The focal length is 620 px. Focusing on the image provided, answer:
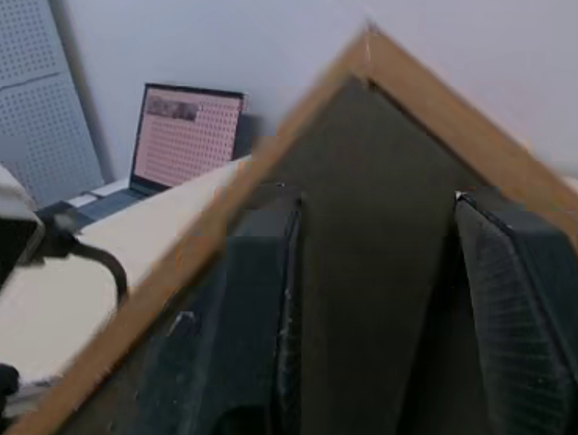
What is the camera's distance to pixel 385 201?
0.121 metres

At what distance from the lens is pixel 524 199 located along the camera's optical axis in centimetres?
11.0

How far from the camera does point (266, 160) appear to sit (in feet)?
0.425

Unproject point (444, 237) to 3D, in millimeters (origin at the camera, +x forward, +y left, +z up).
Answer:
(117, -30, -4)

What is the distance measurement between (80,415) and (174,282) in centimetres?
4.5

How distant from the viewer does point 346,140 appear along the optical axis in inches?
4.85

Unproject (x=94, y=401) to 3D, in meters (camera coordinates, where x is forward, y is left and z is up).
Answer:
(0.155, 0.047, -0.044)

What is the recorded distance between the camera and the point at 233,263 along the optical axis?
0.076 meters

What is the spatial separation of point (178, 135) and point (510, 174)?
104.1 cm

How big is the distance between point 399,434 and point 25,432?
10.2 centimetres

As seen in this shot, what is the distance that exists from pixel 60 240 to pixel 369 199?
13.2 cm

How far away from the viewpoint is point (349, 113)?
12.2 cm

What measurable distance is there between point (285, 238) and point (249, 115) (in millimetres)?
962

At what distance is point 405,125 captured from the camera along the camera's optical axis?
11.9 cm

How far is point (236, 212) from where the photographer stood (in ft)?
0.434

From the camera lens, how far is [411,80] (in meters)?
0.120

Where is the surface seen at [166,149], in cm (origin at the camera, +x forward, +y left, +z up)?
(115.2, 22.6, 12.8)
